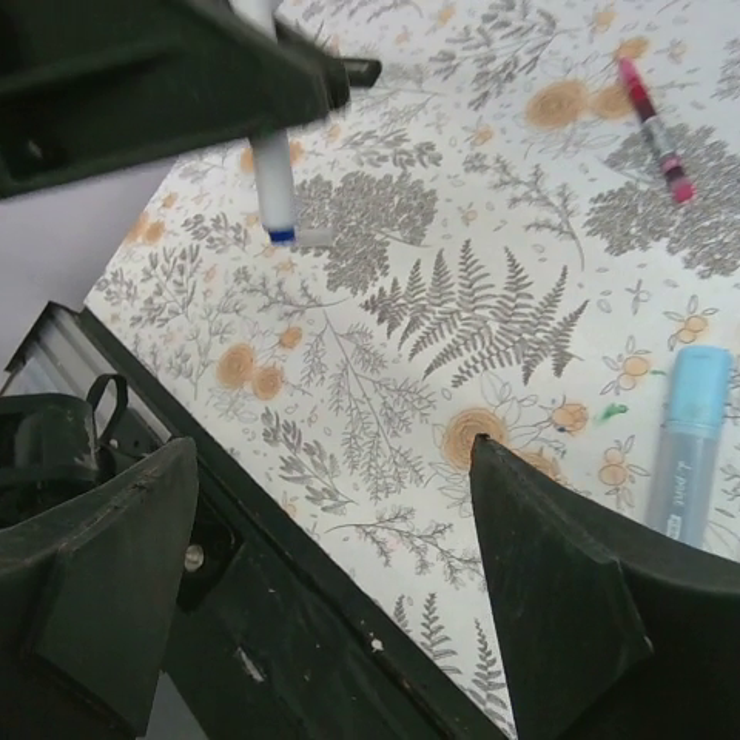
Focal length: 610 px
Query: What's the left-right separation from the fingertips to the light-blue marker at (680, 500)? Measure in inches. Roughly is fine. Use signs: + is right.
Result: +6
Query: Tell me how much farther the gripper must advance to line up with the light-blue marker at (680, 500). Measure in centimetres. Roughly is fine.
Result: 6
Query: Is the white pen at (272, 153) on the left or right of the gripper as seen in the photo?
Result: left
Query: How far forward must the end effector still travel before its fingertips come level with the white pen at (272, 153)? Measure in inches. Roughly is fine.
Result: 2
